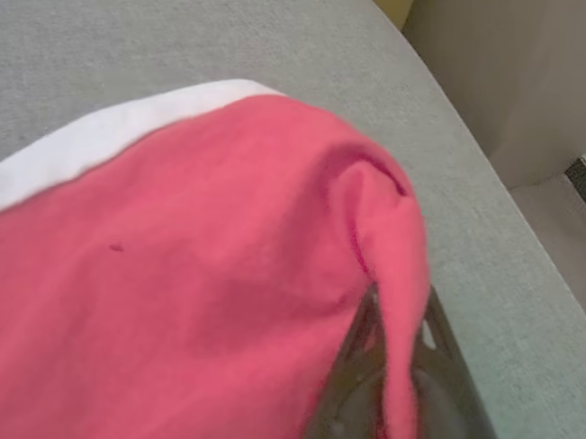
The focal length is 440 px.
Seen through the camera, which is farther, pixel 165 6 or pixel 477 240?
pixel 165 6

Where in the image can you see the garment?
(130, 304)

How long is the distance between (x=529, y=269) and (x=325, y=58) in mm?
146

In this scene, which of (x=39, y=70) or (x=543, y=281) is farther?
(x=39, y=70)

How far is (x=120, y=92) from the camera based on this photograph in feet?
0.67

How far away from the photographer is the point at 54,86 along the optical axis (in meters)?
0.20

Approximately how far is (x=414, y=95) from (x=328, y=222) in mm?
124

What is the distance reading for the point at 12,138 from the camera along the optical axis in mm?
185

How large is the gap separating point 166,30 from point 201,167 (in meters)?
0.10

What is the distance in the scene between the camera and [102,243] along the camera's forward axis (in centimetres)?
14.9

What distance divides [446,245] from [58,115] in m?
0.16

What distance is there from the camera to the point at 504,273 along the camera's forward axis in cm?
17.6

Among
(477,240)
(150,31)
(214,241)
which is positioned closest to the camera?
(214,241)

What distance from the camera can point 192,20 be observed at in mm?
236

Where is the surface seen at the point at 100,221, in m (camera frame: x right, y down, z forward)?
(-0.060, 0.001, 0.159)

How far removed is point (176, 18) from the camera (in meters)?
0.23

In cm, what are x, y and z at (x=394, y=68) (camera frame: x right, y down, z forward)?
(5.5, -8.2, 24.1)

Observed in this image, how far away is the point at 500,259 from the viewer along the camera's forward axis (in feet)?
0.59
